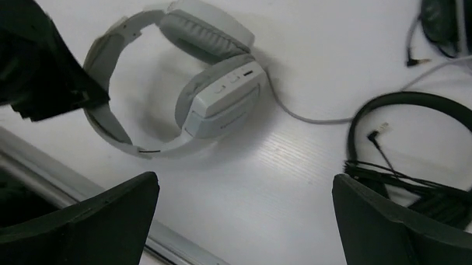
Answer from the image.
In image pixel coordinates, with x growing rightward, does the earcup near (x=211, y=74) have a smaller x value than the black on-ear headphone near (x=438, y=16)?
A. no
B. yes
B.

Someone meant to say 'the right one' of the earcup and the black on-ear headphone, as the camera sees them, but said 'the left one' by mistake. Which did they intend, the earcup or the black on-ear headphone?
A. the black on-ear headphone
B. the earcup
A.

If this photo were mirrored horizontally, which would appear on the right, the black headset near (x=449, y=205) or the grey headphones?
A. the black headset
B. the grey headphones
B.

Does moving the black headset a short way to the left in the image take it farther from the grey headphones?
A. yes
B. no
B.

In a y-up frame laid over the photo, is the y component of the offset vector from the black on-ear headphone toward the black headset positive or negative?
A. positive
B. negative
B.

